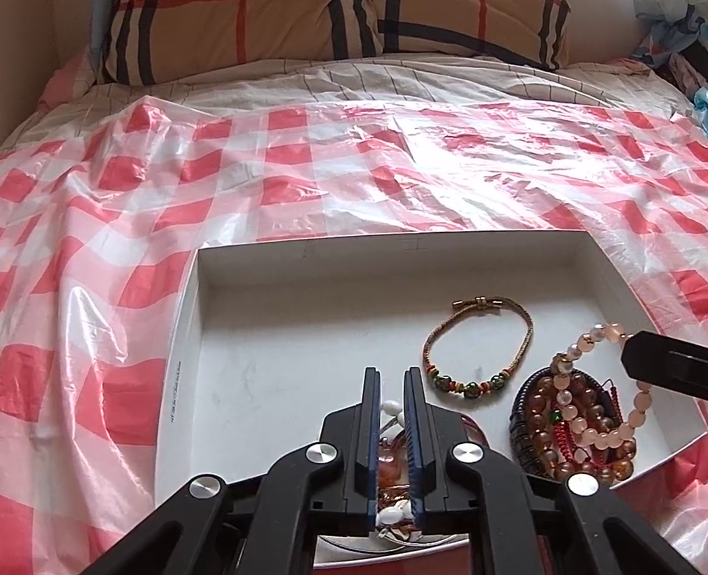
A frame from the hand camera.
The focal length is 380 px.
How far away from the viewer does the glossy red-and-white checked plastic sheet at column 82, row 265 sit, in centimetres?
~24.4 cm
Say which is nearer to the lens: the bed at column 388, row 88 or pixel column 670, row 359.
pixel column 670, row 359
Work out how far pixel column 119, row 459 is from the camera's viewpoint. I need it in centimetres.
~15.4 cm
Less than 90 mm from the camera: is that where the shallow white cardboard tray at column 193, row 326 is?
no
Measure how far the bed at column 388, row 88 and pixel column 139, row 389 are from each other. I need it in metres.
~0.617 m
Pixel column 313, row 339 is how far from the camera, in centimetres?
~22.5 cm
